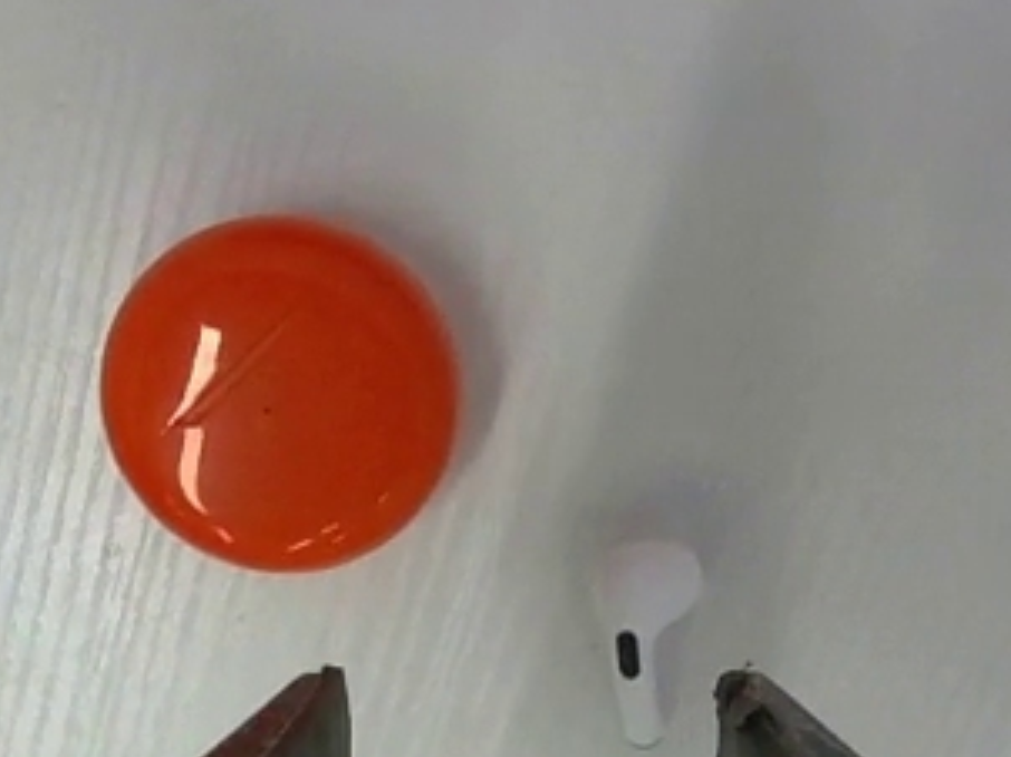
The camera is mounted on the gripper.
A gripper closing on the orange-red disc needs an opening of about 1.9 inches.
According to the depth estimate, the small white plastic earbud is 7.8 inches from the camera.
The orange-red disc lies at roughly 6.8 inches from the camera.
